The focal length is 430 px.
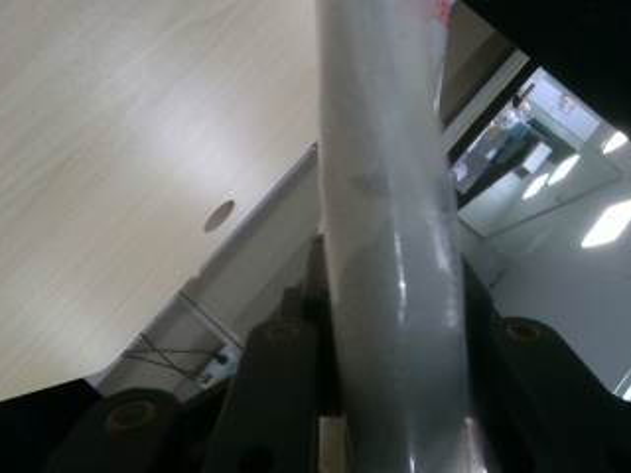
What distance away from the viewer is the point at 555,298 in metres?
3.580

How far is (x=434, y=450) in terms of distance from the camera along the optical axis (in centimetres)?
6.8

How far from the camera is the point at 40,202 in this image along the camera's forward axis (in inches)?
10.77

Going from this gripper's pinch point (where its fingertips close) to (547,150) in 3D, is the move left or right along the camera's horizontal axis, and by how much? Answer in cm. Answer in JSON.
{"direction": "right", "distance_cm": 218.1}

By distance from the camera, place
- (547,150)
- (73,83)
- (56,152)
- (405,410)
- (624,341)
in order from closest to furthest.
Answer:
(405,410), (73,83), (56,152), (624,341), (547,150)

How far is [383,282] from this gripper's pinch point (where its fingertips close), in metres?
0.044

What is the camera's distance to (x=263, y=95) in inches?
15.60

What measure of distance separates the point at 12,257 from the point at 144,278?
220 millimetres

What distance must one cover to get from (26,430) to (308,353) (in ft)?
3.627

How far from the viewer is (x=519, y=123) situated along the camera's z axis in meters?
3.887

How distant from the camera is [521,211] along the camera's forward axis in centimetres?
428.7

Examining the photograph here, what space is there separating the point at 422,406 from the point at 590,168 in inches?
180.03

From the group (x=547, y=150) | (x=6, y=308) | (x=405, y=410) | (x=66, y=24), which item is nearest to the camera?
(x=405, y=410)

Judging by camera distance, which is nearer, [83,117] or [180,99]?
[83,117]

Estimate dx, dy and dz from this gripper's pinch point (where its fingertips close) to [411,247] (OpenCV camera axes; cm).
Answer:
(0.0, -0.5, -4.4)

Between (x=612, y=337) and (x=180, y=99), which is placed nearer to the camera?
(x=180, y=99)

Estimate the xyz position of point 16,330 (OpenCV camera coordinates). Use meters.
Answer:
(-0.250, 0.079, 0.372)

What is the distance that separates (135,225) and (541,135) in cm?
428.9

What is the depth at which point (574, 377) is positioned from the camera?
0.194ft

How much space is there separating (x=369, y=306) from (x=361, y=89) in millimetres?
35

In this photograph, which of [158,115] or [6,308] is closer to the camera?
[158,115]

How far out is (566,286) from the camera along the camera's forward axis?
353.0cm

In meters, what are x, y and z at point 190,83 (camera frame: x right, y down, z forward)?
(-0.086, -0.105, 0.300)

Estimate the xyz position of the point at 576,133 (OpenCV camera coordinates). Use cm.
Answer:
(240.8, -95.4, 379.9)

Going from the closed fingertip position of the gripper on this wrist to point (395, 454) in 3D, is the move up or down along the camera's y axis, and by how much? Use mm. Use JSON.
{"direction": "down", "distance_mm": 28}

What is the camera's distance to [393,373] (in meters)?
0.068
